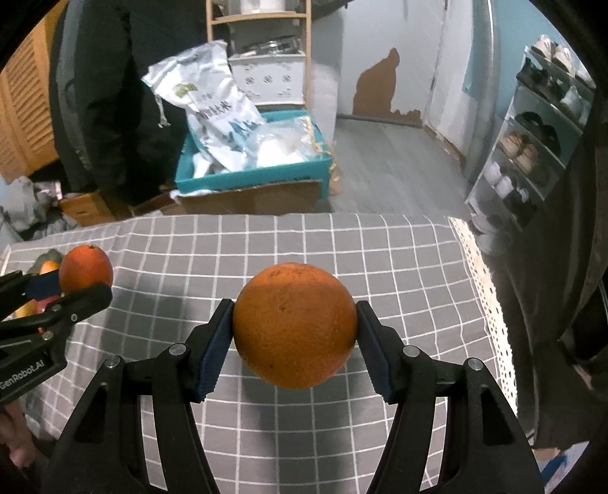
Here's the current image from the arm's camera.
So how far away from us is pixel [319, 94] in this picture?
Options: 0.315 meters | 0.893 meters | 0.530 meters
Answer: 0.893 meters
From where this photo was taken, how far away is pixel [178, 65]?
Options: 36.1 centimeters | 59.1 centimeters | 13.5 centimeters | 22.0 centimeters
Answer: 36.1 centimeters
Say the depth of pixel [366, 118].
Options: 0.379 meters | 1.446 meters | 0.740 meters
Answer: 1.446 meters
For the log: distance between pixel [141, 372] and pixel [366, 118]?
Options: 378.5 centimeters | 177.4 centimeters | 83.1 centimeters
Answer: 177.4 centimeters
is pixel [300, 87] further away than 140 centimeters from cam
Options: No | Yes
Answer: No
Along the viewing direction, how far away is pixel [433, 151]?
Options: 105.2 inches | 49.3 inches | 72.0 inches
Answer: 49.3 inches
